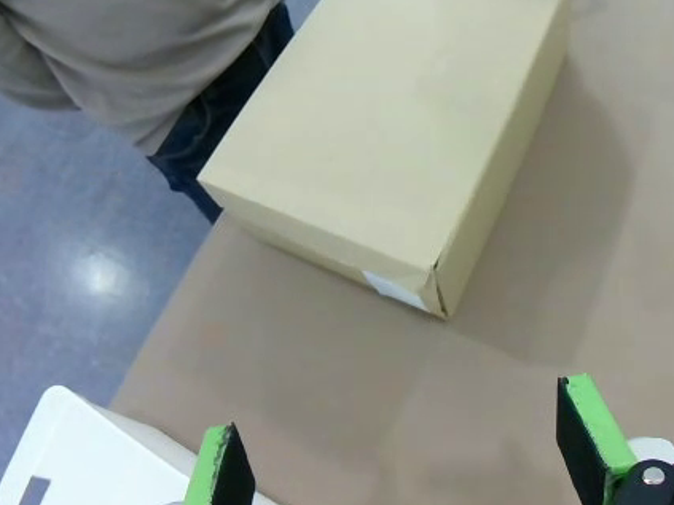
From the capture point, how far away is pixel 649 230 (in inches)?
18.80

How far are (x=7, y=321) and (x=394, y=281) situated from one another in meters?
1.894

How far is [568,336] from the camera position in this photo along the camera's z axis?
463 millimetres

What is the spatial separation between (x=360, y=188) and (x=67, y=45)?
392mm

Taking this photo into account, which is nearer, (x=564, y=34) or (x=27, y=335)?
(x=564, y=34)

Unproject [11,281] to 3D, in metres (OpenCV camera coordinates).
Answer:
(-1.209, 0.116, 1.926)

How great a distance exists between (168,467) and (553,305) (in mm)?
337

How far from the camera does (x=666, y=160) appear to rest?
1.632ft

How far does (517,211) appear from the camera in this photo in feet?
1.704

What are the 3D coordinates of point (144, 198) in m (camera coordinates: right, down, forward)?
(-0.660, -0.181, 1.905)

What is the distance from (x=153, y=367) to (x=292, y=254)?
0.181m

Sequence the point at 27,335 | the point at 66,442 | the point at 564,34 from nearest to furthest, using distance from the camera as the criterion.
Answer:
the point at 66,442
the point at 564,34
the point at 27,335

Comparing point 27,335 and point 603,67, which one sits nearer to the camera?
point 603,67

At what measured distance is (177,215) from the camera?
184.0 centimetres

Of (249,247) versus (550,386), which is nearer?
(550,386)

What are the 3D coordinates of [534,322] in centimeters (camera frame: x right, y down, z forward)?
(16.9, 6.1, 47.6)

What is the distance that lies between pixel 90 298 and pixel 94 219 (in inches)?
11.87

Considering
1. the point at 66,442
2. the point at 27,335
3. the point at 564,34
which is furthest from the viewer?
the point at 27,335

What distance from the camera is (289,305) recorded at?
54.1 centimetres

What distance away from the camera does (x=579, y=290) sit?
475mm

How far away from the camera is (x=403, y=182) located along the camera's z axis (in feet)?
1.376

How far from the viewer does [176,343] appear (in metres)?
0.558

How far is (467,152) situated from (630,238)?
0.625 ft
